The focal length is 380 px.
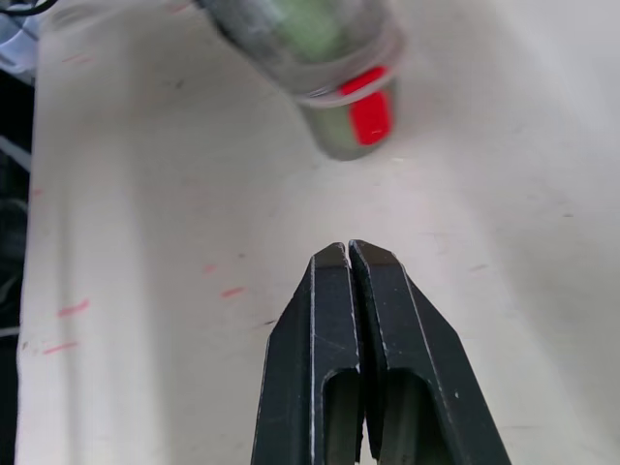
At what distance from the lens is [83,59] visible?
32.7 centimetres

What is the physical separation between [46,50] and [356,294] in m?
0.401

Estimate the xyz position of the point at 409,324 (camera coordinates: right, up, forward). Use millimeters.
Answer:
(17, -16, 65)

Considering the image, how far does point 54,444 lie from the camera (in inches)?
7.97

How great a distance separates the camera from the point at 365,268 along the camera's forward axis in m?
0.076

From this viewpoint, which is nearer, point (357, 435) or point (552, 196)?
point (357, 435)

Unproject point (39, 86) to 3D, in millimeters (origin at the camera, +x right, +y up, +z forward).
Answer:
(-233, 126, 324)

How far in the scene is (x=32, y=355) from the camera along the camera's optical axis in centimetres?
22.6

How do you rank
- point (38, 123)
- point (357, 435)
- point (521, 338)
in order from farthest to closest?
point (38, 123) > point (521, 338) > point (357, 435)

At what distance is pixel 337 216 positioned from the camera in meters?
0.204

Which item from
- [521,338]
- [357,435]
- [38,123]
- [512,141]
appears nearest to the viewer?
[357,435]

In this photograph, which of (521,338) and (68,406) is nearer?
(521,338)

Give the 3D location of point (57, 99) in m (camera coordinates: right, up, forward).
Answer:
(-0.211, 0.112, 0.316)

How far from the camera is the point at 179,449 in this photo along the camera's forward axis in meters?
0.183

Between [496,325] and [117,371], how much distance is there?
19.6cm

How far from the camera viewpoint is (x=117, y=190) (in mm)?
257

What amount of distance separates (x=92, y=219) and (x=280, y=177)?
0.441 ft

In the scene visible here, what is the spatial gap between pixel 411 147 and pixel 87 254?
0.693ft

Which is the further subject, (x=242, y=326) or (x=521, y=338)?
(x=242, y=326)

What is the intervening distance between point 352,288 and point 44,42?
16.19 inches

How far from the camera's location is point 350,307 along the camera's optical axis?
6.8cm

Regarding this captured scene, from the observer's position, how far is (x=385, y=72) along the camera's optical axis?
167mm

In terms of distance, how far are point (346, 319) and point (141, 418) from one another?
0.585ft
